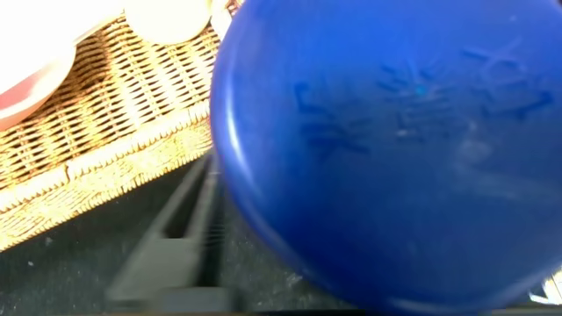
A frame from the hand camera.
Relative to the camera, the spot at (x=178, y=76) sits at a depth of 21.3 centimetres.
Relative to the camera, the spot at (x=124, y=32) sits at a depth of 21.8 centimetres.
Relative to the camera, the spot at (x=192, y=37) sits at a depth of 21.2 centimetres.
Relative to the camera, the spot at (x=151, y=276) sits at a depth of 6.7 centimetres.
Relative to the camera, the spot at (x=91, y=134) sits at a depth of 20.0 centimetres.
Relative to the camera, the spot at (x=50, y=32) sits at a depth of 17.5 centimetres.
